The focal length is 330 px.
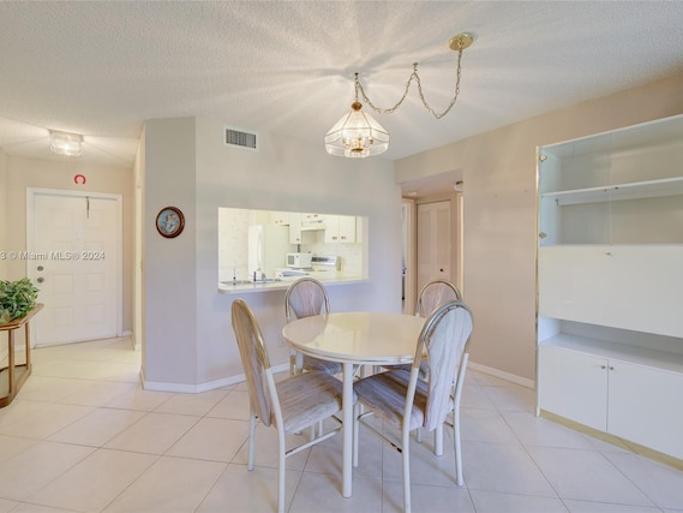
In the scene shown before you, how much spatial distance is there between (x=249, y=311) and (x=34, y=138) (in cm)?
365

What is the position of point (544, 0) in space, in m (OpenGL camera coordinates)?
(0.97, 1.22, -1.60)

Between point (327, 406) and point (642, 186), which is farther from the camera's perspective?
point (642, 186)

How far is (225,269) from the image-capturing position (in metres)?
5.19

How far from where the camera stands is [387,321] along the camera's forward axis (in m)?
2.45

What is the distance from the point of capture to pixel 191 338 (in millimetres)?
2964

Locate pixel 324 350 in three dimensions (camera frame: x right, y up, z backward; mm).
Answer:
(-91, -495, -1740)

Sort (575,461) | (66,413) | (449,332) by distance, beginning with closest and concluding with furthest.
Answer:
(449,332)
(575,461)
(66,413)

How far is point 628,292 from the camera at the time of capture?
2.17 m

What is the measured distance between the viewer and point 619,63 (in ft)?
7.05

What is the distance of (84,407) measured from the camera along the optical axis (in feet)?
8.68

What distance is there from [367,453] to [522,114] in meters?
3.02

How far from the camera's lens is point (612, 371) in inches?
86.4

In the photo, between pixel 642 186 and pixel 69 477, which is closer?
pixel 69 477

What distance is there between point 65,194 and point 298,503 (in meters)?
4.79

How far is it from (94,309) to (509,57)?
5.48m

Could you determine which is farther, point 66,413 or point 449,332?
point 66,413

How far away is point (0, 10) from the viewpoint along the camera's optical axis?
1.59 metres

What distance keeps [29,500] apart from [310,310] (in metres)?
1.99

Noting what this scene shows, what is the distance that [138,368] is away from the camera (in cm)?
354

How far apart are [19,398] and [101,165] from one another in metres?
3.03

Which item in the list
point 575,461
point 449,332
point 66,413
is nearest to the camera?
point 449,332

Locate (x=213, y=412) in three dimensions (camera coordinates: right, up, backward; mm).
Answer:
(-1020, -1237, -2594)
